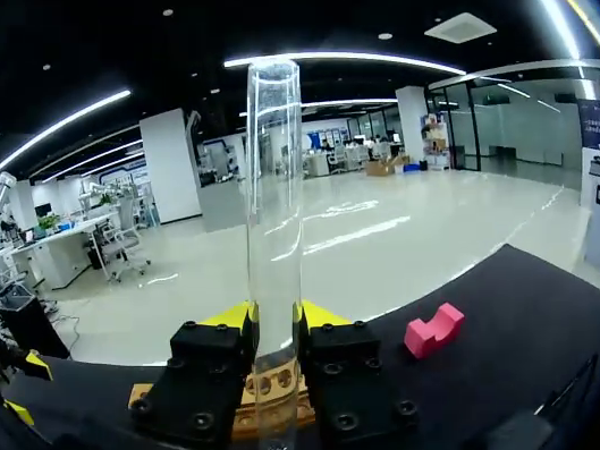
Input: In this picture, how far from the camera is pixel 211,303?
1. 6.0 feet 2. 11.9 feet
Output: 1
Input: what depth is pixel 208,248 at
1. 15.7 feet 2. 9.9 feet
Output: 2
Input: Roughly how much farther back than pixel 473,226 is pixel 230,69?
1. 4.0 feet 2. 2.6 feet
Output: 1
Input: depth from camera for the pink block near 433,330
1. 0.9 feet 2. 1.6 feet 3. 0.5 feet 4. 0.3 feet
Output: 1
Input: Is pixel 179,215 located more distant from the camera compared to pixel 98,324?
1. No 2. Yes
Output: 2
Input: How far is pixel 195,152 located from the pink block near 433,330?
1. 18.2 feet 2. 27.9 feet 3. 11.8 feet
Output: 1
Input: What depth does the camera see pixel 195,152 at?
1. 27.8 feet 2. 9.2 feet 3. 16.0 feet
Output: 3
